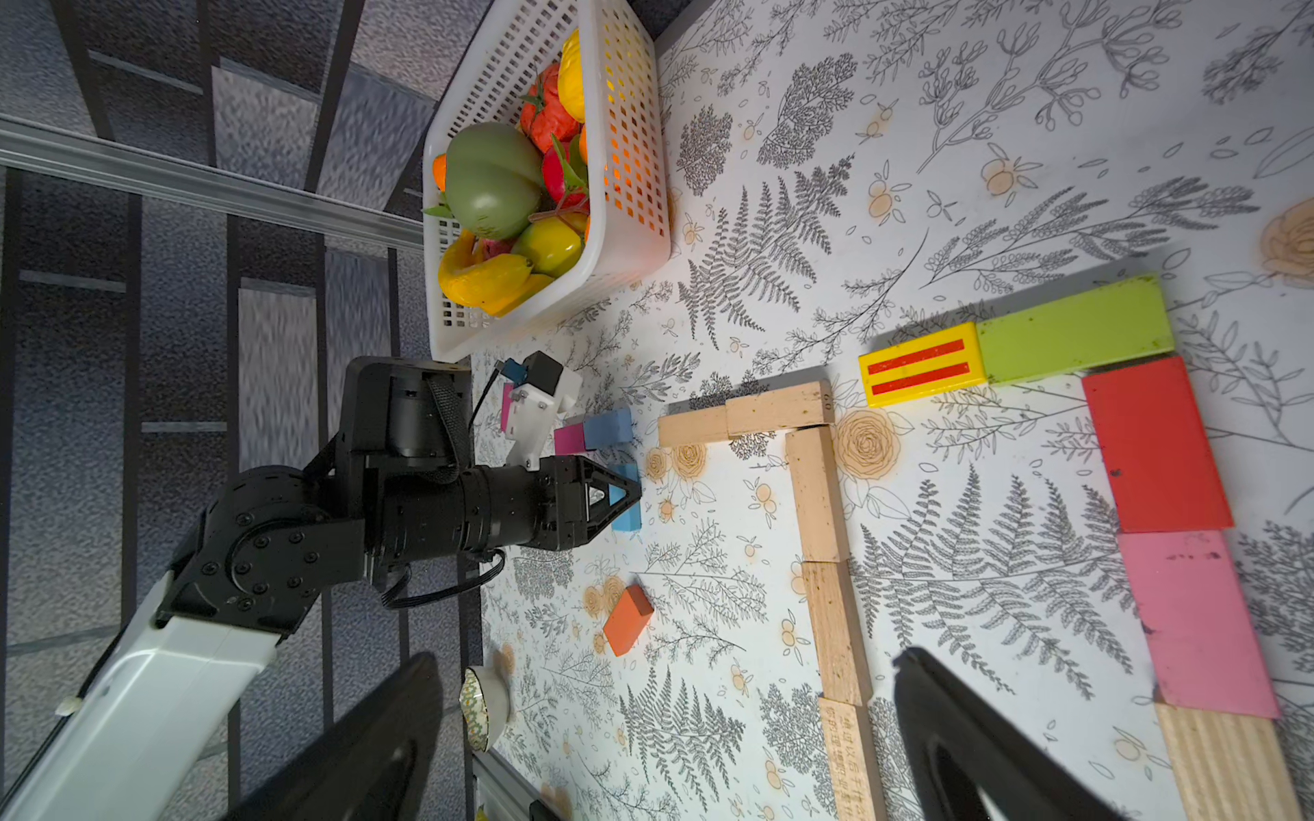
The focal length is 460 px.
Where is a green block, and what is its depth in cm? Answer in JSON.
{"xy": [1106, 326], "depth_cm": 18.9}
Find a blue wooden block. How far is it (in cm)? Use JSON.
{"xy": [609, 429], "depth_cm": 44.0}
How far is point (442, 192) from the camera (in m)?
0.548
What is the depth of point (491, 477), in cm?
33.4
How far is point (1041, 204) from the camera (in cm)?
21.5
